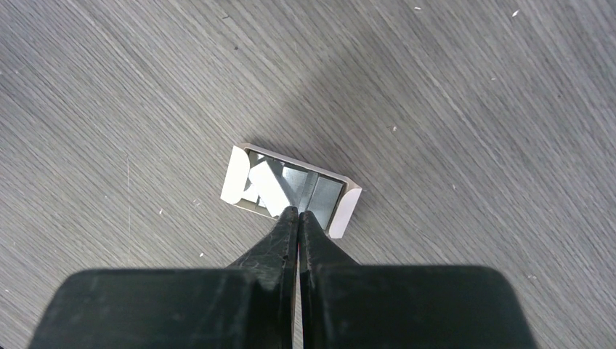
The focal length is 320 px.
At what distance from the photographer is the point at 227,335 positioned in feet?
0.100

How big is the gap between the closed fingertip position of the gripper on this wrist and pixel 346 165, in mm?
38

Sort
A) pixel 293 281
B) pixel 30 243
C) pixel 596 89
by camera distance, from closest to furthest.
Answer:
pixel 293 281, pixel 596 89, pixel 30 243

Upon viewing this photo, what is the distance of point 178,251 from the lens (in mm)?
188

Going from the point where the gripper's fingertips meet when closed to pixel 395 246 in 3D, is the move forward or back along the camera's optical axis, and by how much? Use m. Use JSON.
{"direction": "forward", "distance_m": 0.027}

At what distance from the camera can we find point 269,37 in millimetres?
148

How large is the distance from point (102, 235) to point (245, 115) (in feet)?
0.384

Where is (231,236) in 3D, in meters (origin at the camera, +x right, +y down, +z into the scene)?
(-0.042, 0.034, 0.182)

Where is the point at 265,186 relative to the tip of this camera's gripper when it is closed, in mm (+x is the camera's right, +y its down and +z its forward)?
(-16, -14, 4)

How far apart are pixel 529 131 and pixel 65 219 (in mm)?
261

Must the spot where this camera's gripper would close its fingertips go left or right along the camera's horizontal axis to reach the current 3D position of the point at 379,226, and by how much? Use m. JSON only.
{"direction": "right", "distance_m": 0.044}

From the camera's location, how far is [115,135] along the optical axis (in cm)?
16.8

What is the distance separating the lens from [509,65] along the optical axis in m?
0.144

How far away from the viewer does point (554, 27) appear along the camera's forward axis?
0.138 meters

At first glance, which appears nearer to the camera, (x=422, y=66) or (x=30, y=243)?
(x=422, y=66)

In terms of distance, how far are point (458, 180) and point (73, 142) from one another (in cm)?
20.8

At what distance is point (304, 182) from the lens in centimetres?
15.5

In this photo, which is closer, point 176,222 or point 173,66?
point 173,66

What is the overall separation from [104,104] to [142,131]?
23mm

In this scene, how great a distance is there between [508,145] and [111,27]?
0.667 feet

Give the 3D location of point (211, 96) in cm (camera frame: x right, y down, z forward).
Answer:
(-4.7, -4.1, 15.8)

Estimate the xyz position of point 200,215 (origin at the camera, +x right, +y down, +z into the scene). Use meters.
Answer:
(-0.059, 0.021, 0.179)

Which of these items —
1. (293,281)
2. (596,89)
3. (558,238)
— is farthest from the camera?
(558,238)

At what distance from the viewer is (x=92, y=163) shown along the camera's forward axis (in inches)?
6.87

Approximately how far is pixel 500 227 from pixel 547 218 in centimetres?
2.4

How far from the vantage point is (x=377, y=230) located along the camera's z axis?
0.174 metres

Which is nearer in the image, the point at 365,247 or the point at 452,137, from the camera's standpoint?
the point at 452,137
